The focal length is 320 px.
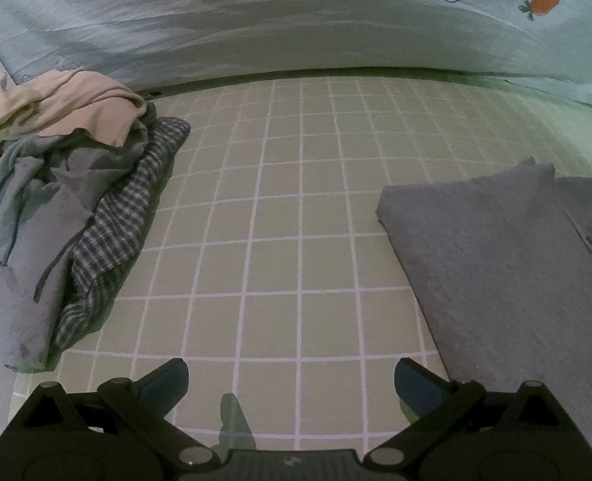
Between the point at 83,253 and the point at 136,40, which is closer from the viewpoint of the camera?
the point at 83,253

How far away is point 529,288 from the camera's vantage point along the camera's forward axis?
7.44 inches

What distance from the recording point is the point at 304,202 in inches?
10.47

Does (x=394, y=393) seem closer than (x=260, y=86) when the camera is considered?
Yes

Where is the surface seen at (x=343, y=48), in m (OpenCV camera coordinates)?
(0.065, -0.265, 0.382)

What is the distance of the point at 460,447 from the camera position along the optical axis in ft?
0.170

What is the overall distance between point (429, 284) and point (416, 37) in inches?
13.71

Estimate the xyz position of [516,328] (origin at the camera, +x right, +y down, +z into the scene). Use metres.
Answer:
(0.149, 0.054, 0.174)

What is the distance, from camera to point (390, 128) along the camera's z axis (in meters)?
0.327

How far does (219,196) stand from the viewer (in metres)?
0.284

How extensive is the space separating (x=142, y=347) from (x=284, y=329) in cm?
10.2

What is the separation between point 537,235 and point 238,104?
37.2cm

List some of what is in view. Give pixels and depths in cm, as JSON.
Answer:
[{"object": "cream garment", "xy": [44, 108], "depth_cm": 24.3}, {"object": "green gridded mat", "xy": [291, 238], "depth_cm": 24.3}, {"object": "checked shirt", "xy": [117, 238], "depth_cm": 24.1}]

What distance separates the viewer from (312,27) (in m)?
0.353

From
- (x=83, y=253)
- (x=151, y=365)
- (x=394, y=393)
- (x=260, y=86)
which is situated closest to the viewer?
(x=394, y=393)

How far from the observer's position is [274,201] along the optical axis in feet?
0.888

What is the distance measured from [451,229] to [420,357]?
107 mm

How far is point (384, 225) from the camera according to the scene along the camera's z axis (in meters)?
0.239
